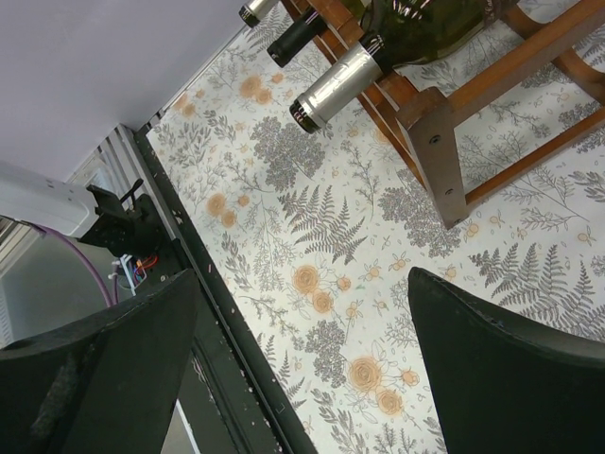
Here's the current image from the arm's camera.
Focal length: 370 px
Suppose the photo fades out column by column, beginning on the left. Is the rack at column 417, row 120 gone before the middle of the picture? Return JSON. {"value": "no"}
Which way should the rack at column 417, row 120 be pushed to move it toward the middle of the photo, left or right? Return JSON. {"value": "left"}
